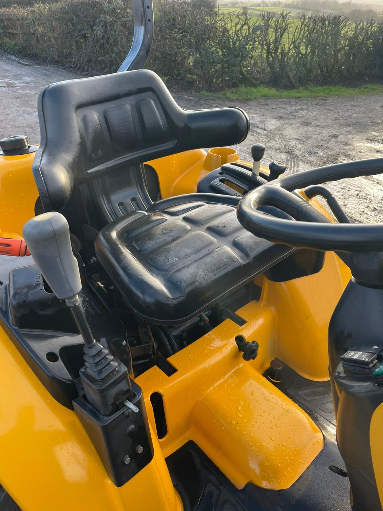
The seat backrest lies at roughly 56.5 in from the camera.
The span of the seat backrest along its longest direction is 19.4 in.
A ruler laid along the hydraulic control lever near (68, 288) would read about 11.3 in.
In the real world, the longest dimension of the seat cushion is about 15.0 in.
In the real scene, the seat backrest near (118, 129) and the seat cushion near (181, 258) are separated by 16.6 in, point to point.
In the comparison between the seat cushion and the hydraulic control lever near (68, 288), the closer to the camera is the hydraulic control lever.
